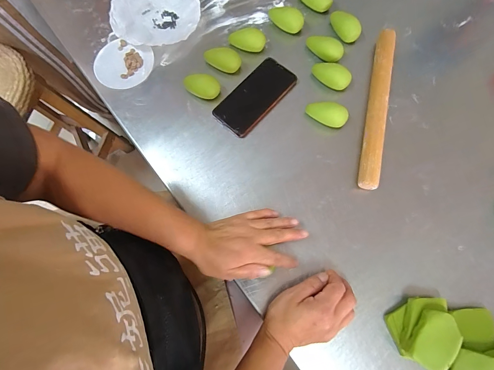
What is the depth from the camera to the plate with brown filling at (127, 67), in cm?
52.9
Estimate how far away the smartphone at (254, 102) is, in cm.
49.7
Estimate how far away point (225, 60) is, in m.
0.497
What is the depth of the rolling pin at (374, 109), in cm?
47.3
